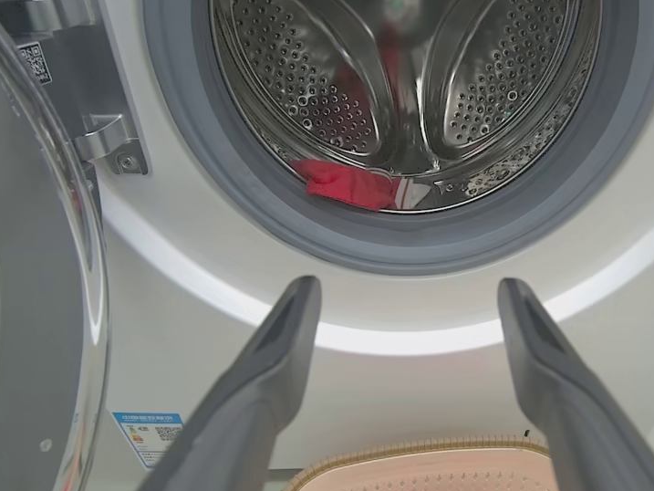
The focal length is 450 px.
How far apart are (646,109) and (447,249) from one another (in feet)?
0.547

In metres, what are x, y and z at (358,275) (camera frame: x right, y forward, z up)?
(0.026, 0.361, -0.025)

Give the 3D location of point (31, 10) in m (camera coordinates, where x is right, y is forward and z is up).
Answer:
(-0.140, 0.230, 0.112)

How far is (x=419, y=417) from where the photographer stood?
1.404ft

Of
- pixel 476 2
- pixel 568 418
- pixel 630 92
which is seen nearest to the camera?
pixel 568 418

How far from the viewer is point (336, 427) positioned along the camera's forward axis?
44.4 centimetres

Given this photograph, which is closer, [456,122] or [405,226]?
[405,226]

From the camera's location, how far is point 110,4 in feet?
0.867

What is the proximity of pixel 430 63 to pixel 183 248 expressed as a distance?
38.4cm

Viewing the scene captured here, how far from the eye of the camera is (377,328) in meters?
0.384

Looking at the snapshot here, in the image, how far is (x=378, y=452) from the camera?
394 mm

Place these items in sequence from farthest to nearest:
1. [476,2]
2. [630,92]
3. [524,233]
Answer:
[476,2]
[524,233]
[630,92]

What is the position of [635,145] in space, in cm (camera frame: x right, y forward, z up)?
(20.8, 26.7, 6.7)

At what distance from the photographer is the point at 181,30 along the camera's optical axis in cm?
26.6

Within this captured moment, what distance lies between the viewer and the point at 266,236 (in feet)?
1.148

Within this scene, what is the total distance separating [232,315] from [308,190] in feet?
0.369

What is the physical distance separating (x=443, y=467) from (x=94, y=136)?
370mm

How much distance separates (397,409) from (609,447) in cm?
39.3

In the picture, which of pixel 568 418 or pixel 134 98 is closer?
pixel 568 418

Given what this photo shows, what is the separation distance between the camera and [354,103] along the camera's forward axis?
2.075 ft

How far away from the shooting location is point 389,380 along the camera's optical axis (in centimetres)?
39.8

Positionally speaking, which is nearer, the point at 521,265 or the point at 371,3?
the point at 521,265

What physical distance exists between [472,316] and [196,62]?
0.906ft
